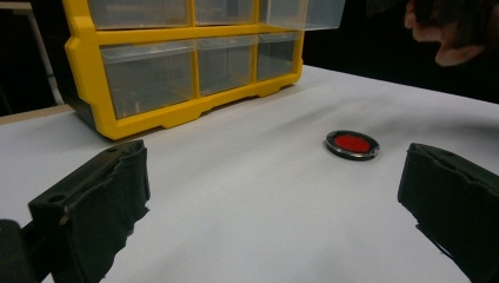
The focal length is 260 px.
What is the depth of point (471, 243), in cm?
6.3
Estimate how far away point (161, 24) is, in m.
0.295
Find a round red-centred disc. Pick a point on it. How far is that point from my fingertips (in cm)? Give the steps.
Where the fingertips would meet: at (271, 158), depth: about 11.4 cm
Round red-centred disc: at (348, 144), depth: about 30.1 cm
Ahead = object depth - fingertip depth = 30.1 - 11.4 = 18.7 cm
Right of the fingertips: about 10.7 cm
Down from the fingertips: about -0.4 cm
Straight-line distance = sqrt(ahead^2 + right^2 + down^2) = sqrt(18.7^2 + 10.7^2 + (-0.4)^2) = 21.5 cm
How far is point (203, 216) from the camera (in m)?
0.201
